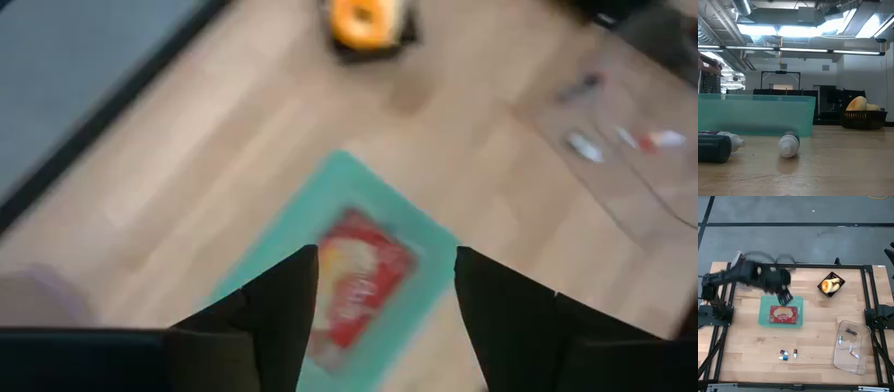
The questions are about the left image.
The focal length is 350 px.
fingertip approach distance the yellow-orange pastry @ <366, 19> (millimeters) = 365
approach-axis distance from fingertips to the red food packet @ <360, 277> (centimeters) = 25.9
